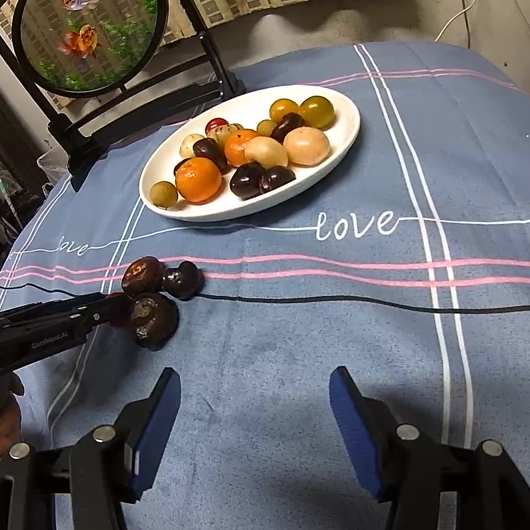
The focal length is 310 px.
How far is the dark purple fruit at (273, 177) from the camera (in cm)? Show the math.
True size ~ 2.9 cm
Endpoints: (259, 185), (290, 169)
Size in pixels = sqrt((290 - 259)**2 + (185 - 169)**2) = 35 px
Distance = focal length * true size / size in pixels = 310 * 2.9 / 35 = 25.7 cm
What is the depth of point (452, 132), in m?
0.225
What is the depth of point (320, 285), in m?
0.203
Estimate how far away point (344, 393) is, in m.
0.101
